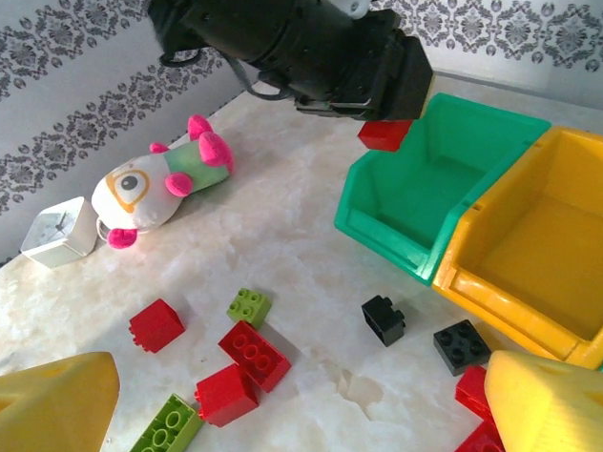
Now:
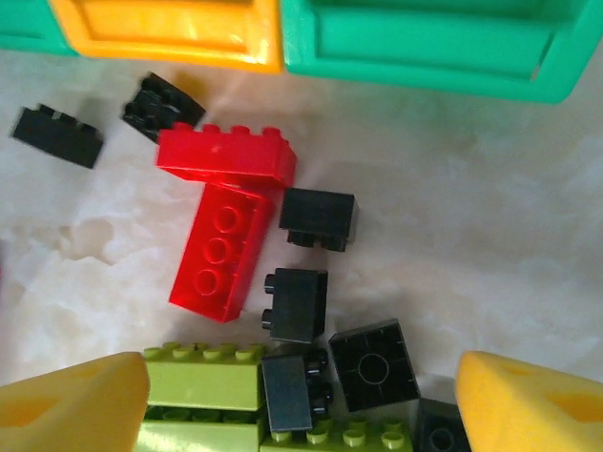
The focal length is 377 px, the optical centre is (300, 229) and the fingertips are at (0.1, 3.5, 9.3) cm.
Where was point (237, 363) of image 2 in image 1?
out of view
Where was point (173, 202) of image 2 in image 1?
[437, 407]
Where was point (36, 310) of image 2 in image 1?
[298, 413]
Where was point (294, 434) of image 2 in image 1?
out of view
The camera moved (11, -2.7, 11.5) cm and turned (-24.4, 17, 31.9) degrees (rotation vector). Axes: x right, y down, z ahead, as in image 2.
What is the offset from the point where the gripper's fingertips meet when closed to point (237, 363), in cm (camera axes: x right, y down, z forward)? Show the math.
Match in image 1: out of view, so can't triangulate
Estimated depth ≈ 16.7 cm
Right of the camera = (x - centre x) * depth / focal length = (237 - 300) * 16.7 / 377 = -2.8 cm
Down from the camera = (y - centre y) * depth / focal length = (363 - 229) * 16.7 / 377 = 5.9 cm
Offset = (right, down, depth) - fingertips = (-2.8, 5.9, 16.7) - (0.1, 3.5, 9.3) = (-2.9, 2.4, 7.4) cm
Is that point where the fingertips would close? no
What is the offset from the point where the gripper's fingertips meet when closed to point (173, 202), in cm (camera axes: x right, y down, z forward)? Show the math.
Match in image 1: (437, 407)
Lens distortion: small
Corrected for the turn = (437, 407) rotated by (24.4, -17, -31.9) degrees = (340, 179)
Parallax in x = 340 - 173 = 167 px
Pixels from centre = 340 - 300 = 40 px
Depth = (focal length * move right - pixels from centre * move ahead) / parallax = (377 * 11 - 40 * 11.5) / 167 = (4147 - 460) / 167 = 3687 / 167 = 22.1 cm
Right of the camera = (x - centre x) * depth / focal length = (173 - 300) * 22.1 / 377 = -7.4 cm
Down from the camera = (y - centre y) * depth / focal length = (202 - 229) * 22.1 / 377 = -1.6 cm
Offset = (right, down, depth) - fingertips = (-7.4, -1.6, 22.1) - (0.1, 3.5, 9.3) = (-7.5, -5.1, 12.8) cm
Is that point where the fingertips would close? no
